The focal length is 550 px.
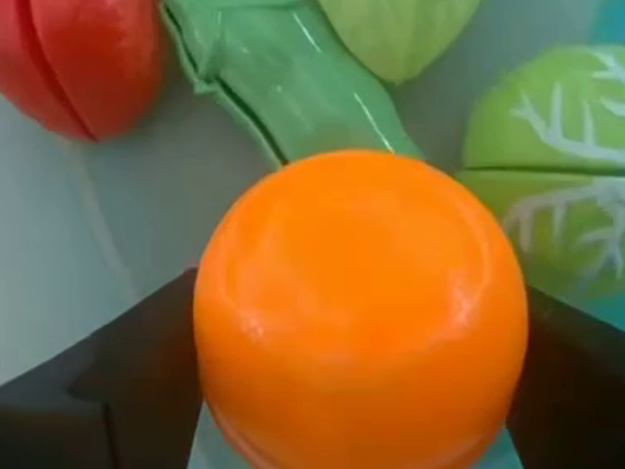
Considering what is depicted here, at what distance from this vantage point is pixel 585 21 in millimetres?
147

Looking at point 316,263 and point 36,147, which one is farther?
point 36,147

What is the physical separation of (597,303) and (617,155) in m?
0.05

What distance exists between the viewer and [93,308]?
0.496ft

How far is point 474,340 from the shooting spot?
0.261 ft

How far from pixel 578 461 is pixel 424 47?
0.281 feet

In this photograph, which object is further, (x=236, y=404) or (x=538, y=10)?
(x=538, y=10)

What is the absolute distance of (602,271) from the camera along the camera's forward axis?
4.53 inches

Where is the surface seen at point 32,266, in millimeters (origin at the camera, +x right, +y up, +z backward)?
(-80, -9, -151)

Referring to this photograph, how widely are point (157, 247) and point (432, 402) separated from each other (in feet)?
0.32

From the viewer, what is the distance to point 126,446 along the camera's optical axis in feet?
0.22

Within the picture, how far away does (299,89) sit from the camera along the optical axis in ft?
0.39

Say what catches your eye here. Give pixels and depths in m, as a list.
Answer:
- green pod (276,69): 0.119 m
- red tomato (64,27): 0.110 m
- cabbage (588,162): 0.107 m
- orange fruit (360,321): 0.078 m

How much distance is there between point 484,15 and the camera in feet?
0.49

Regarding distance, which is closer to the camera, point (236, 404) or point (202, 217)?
point (236, 404)

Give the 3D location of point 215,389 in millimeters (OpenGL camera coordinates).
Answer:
(-15, -24, -85)

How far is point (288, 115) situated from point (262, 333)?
5.8cm

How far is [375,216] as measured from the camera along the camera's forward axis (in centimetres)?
8.5
